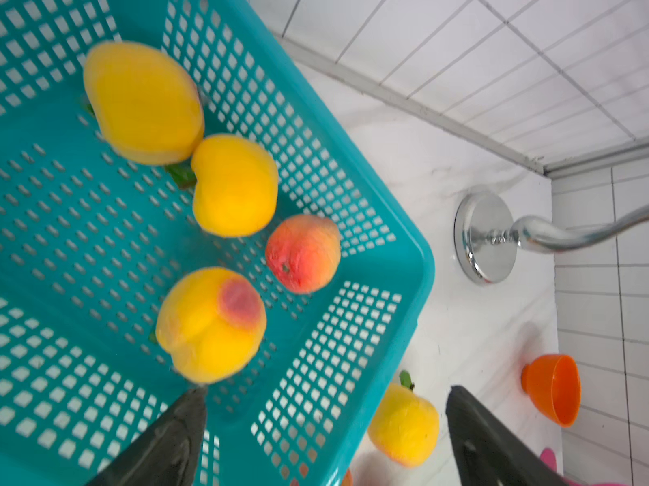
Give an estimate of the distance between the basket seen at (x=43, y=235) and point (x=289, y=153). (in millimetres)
197mm.

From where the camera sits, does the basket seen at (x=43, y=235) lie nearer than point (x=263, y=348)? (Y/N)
Y.

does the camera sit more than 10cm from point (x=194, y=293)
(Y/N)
Y.

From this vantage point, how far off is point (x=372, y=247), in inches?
11.0in.

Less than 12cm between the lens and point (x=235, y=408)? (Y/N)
N.

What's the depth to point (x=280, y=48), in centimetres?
19.5cm.

